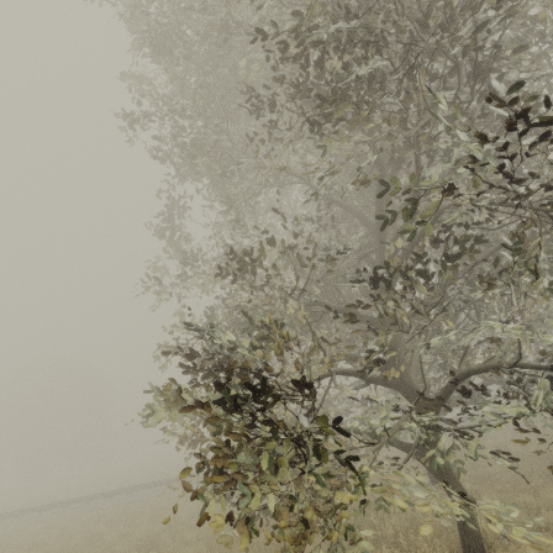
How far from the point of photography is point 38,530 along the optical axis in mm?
17055

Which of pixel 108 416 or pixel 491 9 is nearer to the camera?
pixel 491 9

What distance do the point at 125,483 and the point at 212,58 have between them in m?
32.4

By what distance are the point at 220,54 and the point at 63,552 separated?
1563 centimetres

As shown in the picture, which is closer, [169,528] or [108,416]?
[169,528]

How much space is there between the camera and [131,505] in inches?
784

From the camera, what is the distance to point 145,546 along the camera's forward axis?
1166 centimetres

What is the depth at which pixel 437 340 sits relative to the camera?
5493 mm

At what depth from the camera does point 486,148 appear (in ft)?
20.3

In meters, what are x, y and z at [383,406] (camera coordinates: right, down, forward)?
(2.63, 3.26, 9.80)

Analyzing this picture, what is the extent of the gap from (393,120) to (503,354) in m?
6.51

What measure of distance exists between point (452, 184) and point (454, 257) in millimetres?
2304

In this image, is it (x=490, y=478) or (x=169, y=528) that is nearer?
(x=490, y=478)

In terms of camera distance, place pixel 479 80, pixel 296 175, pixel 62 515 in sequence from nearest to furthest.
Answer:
1. pixel 479 80
2. pixel 296 175
3. pixel 62 515

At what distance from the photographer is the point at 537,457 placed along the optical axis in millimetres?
14316

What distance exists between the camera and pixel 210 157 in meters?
10.4

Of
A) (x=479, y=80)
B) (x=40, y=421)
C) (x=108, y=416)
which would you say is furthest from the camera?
(x=108, y=416)

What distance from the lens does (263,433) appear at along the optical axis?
4751 millimetres

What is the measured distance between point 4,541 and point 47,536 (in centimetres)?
220

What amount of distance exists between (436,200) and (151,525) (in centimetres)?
1746

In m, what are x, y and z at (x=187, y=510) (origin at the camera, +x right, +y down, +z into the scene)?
(-4.04, 10.50, 17.03)

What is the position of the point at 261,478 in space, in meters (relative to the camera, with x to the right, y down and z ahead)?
(-0.18, 2.27, 4.32)

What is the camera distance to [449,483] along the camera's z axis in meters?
7.66
